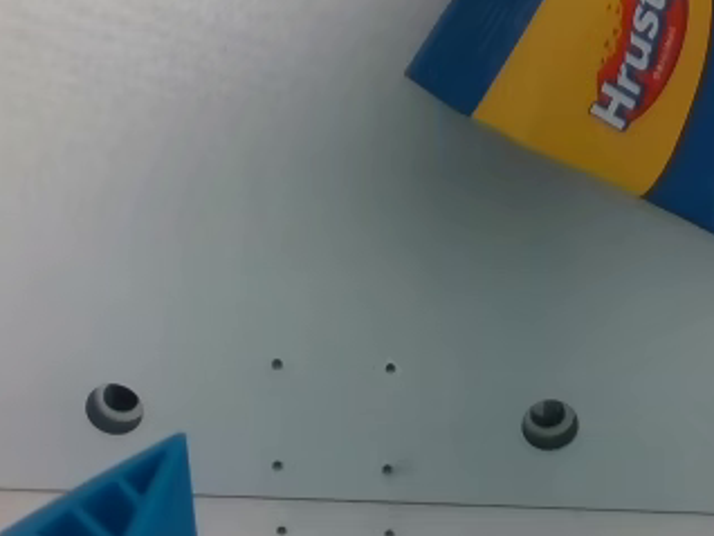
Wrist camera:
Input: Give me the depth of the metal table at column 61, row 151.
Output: It's roughly 416 millimeters from the lens.
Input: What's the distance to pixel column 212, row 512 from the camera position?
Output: Somewhere near 457 millimeters.
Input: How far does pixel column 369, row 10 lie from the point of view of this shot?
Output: Approximately 396 millimeters.
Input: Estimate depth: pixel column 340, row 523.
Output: It's 457 millimeters away.
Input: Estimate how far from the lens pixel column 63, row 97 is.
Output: Approximately 410 millimeters.
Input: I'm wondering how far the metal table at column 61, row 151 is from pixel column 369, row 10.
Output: I get 101 millimeters.
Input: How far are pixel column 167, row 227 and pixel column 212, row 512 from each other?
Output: About 101 millimeters.
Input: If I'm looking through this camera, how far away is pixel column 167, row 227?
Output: 423 millimeters, roughly.
